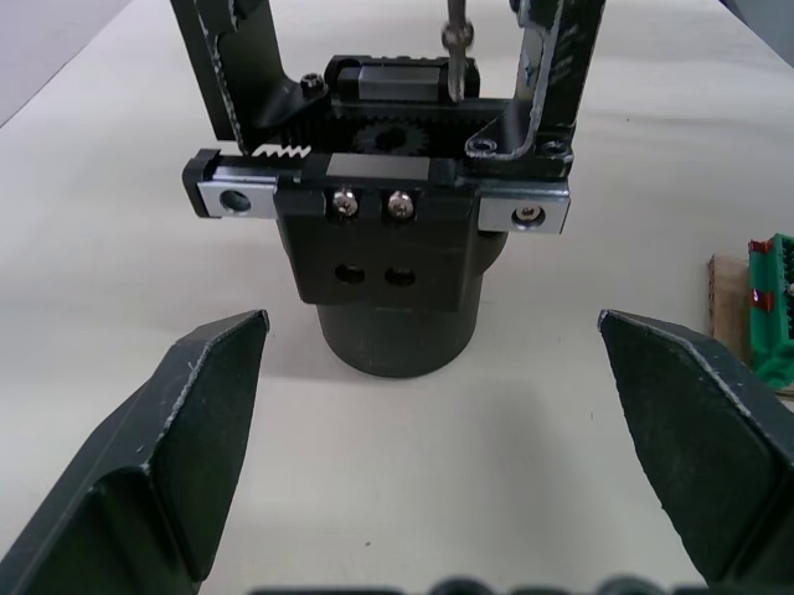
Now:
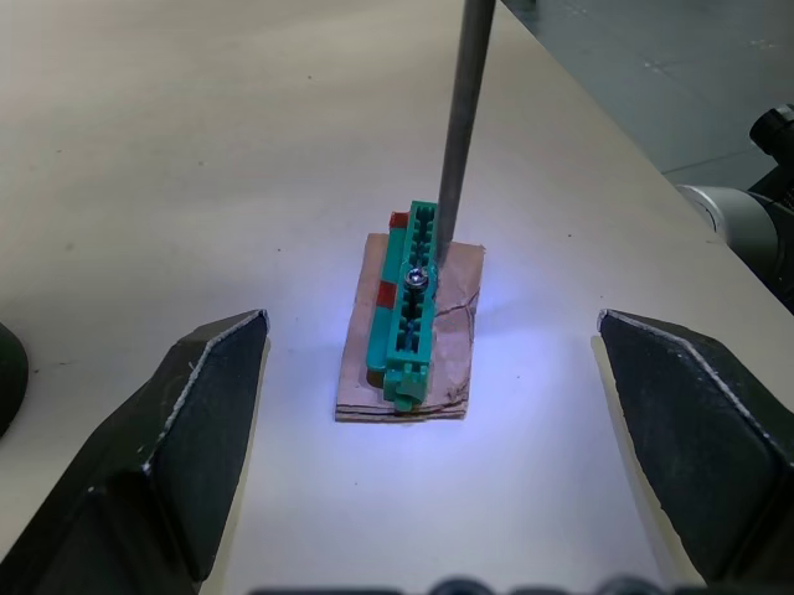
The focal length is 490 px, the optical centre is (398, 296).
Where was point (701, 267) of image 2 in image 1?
out of view
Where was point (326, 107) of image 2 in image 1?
[666, 136]
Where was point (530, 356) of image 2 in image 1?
out of view
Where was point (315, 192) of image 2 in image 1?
[676, 206]
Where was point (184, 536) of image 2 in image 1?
on the gripper
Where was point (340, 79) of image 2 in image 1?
[673, 114]
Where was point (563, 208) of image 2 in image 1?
out of view
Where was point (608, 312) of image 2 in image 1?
on the gripper
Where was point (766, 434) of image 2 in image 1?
on the gripper
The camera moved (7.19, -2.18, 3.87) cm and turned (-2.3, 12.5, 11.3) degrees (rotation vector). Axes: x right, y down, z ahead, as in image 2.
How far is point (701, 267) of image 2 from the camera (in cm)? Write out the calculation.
Match in image 1: out of view, so can't triangulate
Depth by eye ≈ 11.6 cm
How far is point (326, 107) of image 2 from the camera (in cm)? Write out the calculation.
Match in image 1: (666, 136)
Lens distortion: small
Corrected for the turn = (666, 136) rotated by (2.3, -12.5, -11.3) degrees = (509, 92)
Parallax in x = 509 - 326 = 183 px
Pixels from centre = 509 - 398 = 111 px
Depth = (focal length · move right - pixels from centre · move ahead) / parallax = (490 · 7.19 - 111 · 3.87) / 183 = (3523.1 - 429.57) / 183 = 3093.53 / 183 = 16.9 cm
